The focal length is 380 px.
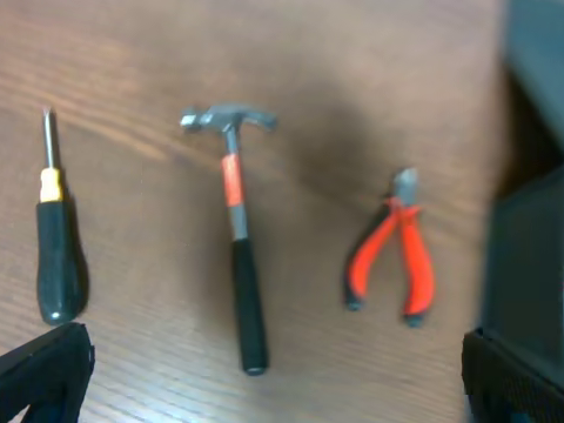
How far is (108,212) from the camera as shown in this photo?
255 mm

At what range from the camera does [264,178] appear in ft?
0.90

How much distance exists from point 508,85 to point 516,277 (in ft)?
0.60

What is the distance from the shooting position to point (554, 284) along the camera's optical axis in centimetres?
19.8

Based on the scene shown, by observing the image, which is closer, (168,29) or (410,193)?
(410,193)

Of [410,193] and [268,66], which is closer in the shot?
[410,193]

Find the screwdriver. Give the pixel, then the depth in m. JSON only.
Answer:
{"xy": [54, 240], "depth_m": 0.231}

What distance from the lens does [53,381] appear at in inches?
3.16

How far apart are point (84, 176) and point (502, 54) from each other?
35.5cm

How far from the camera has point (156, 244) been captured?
0.25m

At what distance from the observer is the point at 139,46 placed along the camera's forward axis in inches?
11.81

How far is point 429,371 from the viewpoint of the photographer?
242 millimetres

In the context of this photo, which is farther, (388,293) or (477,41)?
(477,41)

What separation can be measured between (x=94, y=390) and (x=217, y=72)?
9.30 inches

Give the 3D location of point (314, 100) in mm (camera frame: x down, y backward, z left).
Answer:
(-87, -300, -25)

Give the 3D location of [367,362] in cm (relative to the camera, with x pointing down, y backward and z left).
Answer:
(9.5, -24.0, -5.4)

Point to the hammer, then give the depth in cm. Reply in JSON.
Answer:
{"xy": [235, 235], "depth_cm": 25.2}

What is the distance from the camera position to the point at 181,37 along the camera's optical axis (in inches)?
12.07

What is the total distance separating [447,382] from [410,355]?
28 millimetres
